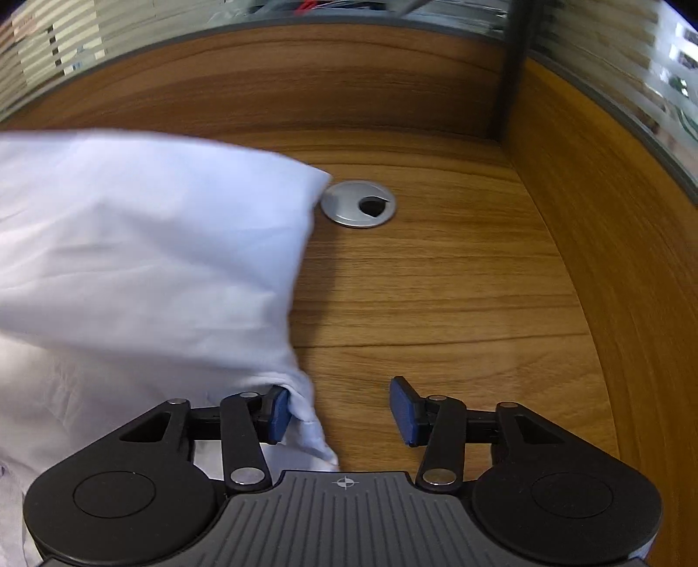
Give the depth of the spot at pixel <389, 100> relative to the camera. [centimeters]
The depth is 32.4 centimetres.
Find the depth of the spot at pixel <470, 110>. [centimeters]
Depth: 32.7 centimetres.
What's the distance to the spot at pixel <412, 148> from the camera position in centimeters?
Depth: 31.5 centimetres.
Roughly how much farther back than the spot at pixel <437, 359> is the spot at pixel <371, 71> in centimeters?
By about 11.6 centimetres.
I'd like to know which is nearer the camera: the spot at pixel <206, 498> or the spot at pixel <411, 68>.
The spot at pixel <206, 498>, by the look of it.
What's the as-the-crow-flies distance from the spot at pixel <371, 71> to the spot at pixel <411, 68> in centimeters?
4.5 centimetres
Please estimate how far the spot at pixel <389, 100> lies from the spot at pixel <470, 110>. [centimeters]
Approximately 10.3 centimetres.
